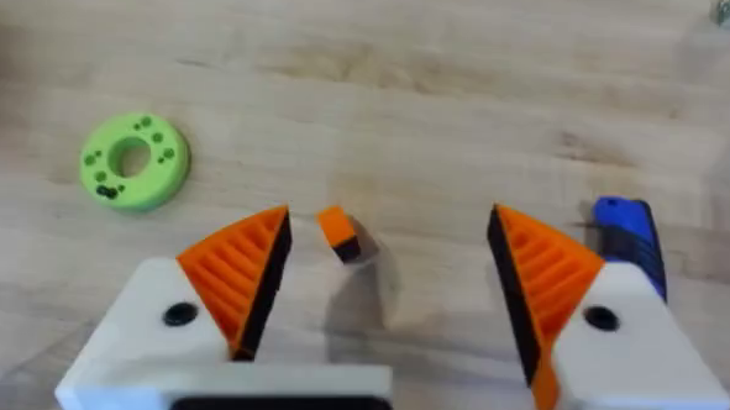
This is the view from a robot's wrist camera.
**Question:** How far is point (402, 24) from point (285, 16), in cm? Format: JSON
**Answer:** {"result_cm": 11.9}

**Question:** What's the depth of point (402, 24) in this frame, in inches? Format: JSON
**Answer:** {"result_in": 17.9}

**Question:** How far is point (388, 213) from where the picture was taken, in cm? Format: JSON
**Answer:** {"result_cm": 40.3}

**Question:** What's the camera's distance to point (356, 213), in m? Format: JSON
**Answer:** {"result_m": 0.404}

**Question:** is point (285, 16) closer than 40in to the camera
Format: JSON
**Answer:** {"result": true}

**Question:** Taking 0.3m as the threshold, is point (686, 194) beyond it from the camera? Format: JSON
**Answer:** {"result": true}

